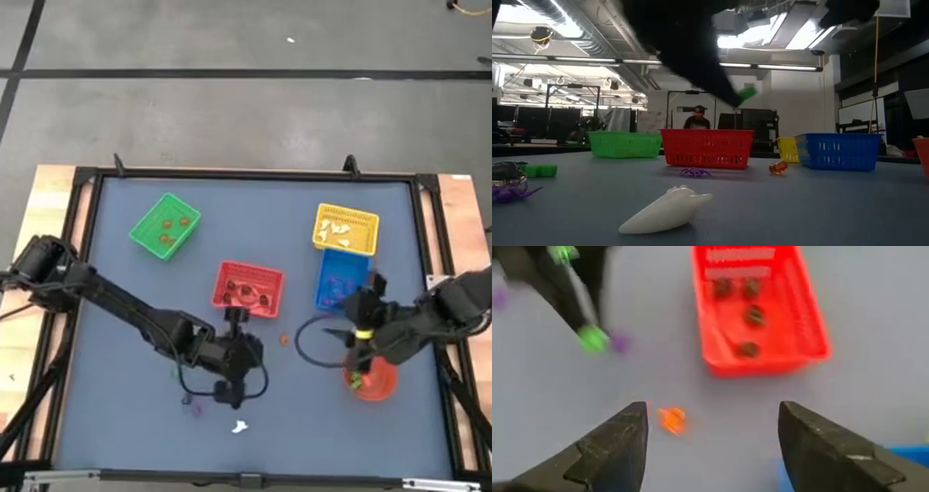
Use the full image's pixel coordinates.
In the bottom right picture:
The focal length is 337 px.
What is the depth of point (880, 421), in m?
0.329
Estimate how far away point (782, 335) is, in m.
0.370
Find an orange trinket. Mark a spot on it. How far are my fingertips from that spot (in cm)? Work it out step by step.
Where the fingertips would meet: pixel (714, 419), depth ≈ 10.9 cm
Orange trinket: pixel (672, 420), depth ≈ 32.2 cm
Forward = object depth - fingertip depth = 32.2 - 10.9 = 21.3 cm
Right of the fingertips ≈ -2.0 cm
Down from the fingertips ≈ 3.6 cm
Total distance = √(forward² + right² + down²) = √(21.3² + (-2.0)² + 3.6²) = 21.7 cm
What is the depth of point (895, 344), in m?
0.371
